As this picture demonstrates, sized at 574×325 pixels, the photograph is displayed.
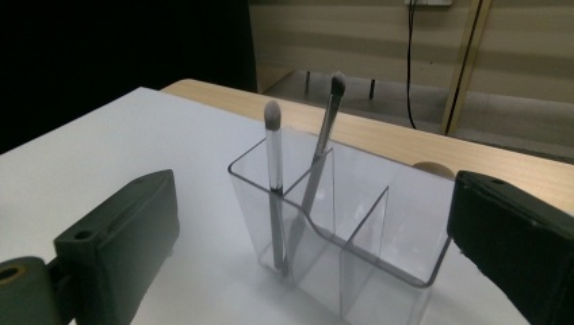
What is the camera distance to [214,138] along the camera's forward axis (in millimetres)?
403

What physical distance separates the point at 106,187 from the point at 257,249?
0.754ft

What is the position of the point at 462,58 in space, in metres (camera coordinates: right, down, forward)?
(0.727, -0.425, 1.206)

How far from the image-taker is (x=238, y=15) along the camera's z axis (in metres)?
1.22

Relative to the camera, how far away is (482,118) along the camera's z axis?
60.32 inches

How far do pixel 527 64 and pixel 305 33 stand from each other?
95.5cm

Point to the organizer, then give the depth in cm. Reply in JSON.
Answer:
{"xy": [339, 224], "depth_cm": 24.1}

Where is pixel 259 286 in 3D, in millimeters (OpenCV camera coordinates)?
(-21, 97, 229)

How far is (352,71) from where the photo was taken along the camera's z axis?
1494mm

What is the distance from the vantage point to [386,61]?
137.4 cm

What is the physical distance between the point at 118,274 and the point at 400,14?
4.672 feet

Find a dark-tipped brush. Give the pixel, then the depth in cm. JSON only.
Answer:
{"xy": [324, 145], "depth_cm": 19.4}

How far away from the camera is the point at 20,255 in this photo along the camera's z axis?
28.1 centimetres

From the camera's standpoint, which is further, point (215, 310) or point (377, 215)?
point (215, 310)

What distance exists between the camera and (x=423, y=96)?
5.718ft

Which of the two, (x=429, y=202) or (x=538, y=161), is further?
(x=538, y=161)

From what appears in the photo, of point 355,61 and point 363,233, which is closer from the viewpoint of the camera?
point 363,233

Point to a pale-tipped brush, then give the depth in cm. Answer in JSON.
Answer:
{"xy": [272, 183], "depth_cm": 16.6}

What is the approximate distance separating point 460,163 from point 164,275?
33.1 centimetres

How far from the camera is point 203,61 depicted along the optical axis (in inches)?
45.56
